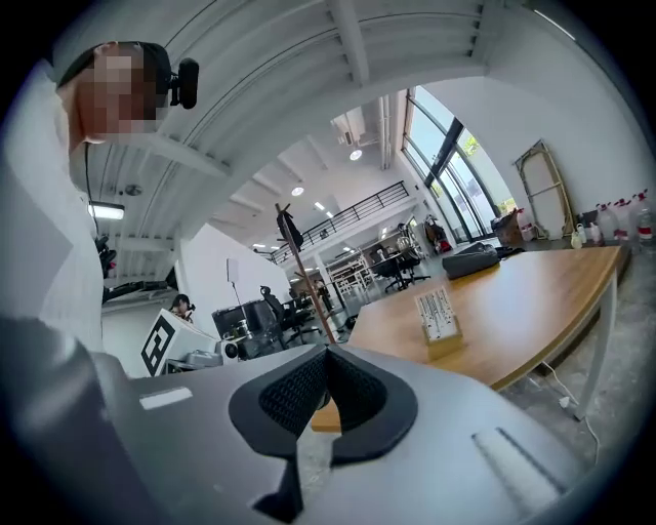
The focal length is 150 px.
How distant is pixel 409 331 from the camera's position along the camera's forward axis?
1.632ft

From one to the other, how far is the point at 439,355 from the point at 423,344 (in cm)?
7.9

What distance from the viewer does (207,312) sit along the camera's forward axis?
220.1 cm

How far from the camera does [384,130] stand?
3.804m

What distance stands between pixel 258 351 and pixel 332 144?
5.735 metres

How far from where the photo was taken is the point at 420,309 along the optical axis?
40.2 cm

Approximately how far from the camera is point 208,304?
2.288 m

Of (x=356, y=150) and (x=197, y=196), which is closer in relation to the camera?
(x=197, y=196)

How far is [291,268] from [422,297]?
19.644 feet

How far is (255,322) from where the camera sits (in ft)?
10.293

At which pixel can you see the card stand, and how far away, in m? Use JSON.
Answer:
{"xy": [438, 317], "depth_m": 0.368}

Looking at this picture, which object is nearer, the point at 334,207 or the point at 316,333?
the point at 316,333

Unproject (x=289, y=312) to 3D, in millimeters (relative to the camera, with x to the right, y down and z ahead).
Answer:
(-705, 827, 2823)

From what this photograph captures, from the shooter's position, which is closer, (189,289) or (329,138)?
(189,289)

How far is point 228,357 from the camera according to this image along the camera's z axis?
0.489 ft

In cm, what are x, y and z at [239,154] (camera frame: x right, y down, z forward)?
(-102.9, -133.5, 144.7)

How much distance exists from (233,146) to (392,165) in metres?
6.247

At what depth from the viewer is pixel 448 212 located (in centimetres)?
399.4
